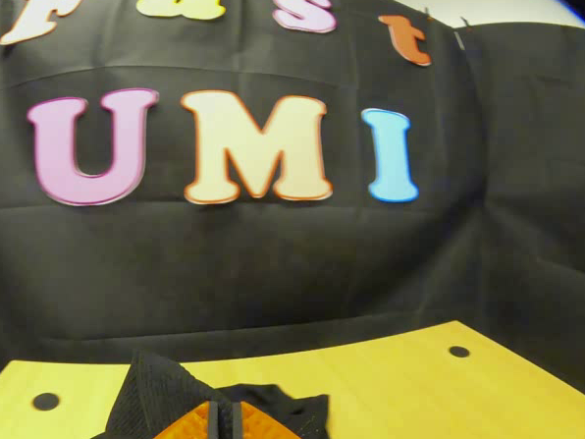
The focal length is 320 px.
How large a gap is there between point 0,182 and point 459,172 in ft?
4.00

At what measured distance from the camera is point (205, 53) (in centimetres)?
61.3

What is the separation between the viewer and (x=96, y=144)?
54.8cm

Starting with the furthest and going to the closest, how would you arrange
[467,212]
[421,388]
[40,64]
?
[467,212]
[40,64]
[421,388]

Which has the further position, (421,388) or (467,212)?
(467,212)

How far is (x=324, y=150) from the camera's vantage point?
2.315ft

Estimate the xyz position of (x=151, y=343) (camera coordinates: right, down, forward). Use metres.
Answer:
(-0.317, 0.318, 0.603)

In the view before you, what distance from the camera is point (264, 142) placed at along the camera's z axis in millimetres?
658

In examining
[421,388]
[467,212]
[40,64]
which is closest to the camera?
[421,388]

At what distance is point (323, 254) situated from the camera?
725 millimetres

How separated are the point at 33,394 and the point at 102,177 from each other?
0.49 meters

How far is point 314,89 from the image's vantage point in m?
0.69

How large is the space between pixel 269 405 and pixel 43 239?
0.59 m

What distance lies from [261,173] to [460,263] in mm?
695

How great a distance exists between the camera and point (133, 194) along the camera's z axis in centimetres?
57.9

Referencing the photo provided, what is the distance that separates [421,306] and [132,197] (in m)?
0.85

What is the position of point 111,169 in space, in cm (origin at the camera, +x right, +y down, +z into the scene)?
(-36.5, -13.2, 56.0)

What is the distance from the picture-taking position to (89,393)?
31.4cm

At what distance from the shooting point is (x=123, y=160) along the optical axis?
56.7 centimetres

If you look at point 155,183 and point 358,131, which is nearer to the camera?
point 155,183

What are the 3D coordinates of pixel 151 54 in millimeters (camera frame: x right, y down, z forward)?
(-291, -453, 576)

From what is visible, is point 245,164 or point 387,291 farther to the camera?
point 387,291

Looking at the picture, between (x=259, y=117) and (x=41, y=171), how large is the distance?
1.634 feet
